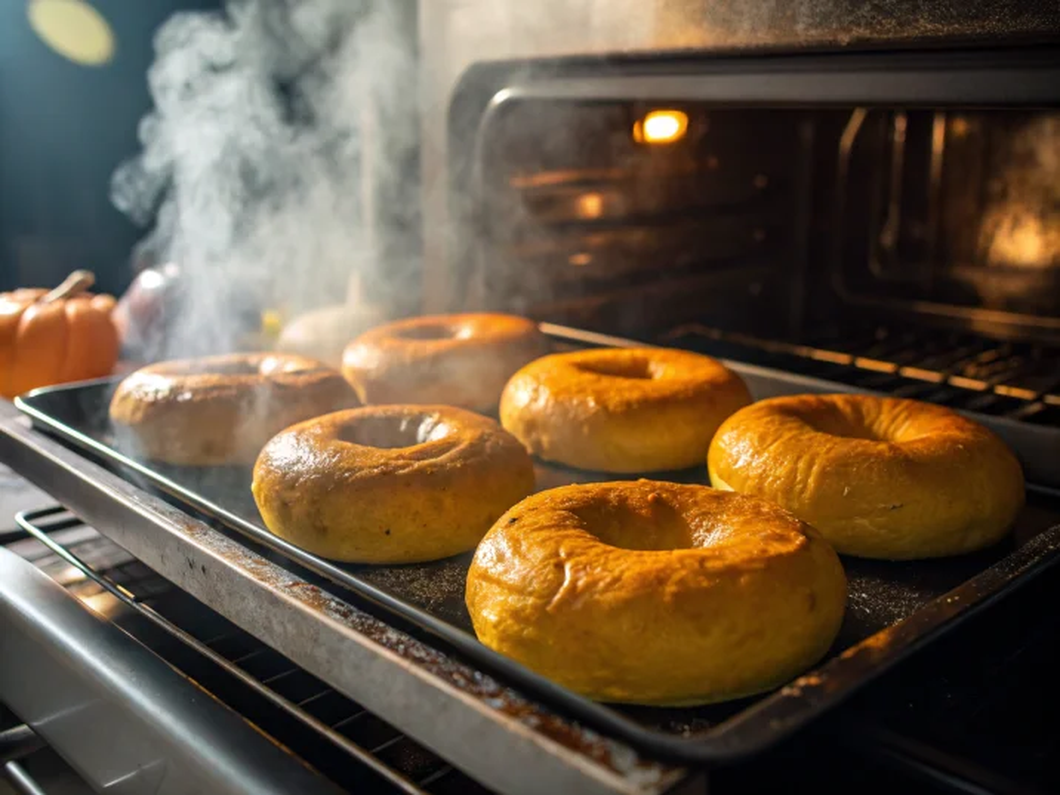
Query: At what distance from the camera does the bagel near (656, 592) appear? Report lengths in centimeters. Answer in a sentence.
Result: The picture puts the bagel near (656, 592) at a depth of 46.2 cm.
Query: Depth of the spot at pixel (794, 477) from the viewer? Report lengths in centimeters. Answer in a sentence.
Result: In camera coordinates, the spot at pixel (794, 477) has a depth of 56.7 cm.
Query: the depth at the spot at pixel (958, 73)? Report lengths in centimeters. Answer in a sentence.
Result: Measured from the camera, the spot at pixel (958, 73) is 54.9 cm away.
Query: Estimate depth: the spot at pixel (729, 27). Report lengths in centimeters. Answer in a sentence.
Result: Relative to the camera, the spot at pixel (729, 27) sits at a depth of 61.3 cm.
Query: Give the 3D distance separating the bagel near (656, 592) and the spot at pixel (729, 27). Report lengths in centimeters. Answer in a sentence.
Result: Taking depth into account, the bagel near (656, 592) and the spot at pixel (729, 27) are 24.9 cm apart.
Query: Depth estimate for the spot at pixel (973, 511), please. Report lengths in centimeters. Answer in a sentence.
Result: Measured from the camera, the spot at pixel (973, 511) is 55.4 cm away.
